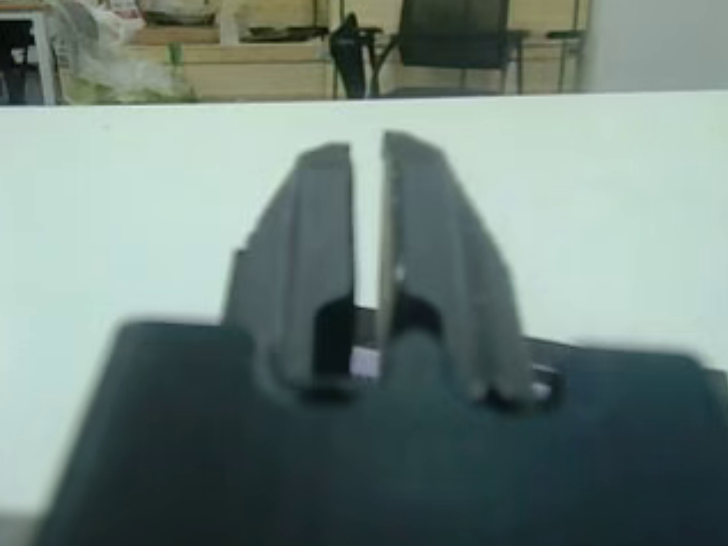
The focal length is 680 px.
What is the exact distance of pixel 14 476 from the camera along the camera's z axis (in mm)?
194

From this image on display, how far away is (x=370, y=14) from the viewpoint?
291.9 centimetres

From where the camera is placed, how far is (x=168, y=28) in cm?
282.6

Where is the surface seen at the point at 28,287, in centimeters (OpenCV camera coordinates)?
(-14.8, 0.6, 30.2)

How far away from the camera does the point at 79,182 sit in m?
0.440

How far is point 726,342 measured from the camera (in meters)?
0.250

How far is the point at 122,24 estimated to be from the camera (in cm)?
274.6

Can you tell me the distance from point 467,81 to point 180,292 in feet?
8.598

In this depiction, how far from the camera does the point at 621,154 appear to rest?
0.490m

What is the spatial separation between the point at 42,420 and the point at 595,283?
0.222 meters

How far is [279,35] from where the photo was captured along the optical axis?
2.927 m

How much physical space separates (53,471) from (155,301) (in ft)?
0.342

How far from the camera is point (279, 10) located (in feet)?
9.639

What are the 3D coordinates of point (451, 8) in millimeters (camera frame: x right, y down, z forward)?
(347, -1054, 2602)

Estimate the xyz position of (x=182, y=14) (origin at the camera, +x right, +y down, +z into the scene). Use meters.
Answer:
(-0.809, -1.151, 2.931)
